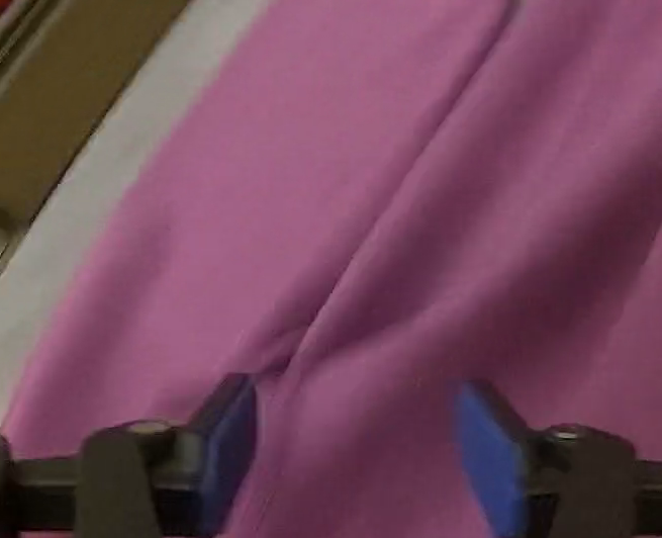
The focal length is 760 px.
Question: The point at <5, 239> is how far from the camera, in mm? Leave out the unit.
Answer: 1407

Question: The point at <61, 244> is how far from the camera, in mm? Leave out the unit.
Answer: 550

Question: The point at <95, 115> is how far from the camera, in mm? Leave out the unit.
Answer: 1425

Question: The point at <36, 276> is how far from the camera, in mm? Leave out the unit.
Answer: 547

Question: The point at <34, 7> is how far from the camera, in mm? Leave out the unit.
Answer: 1390

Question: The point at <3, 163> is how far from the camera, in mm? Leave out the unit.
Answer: 1348

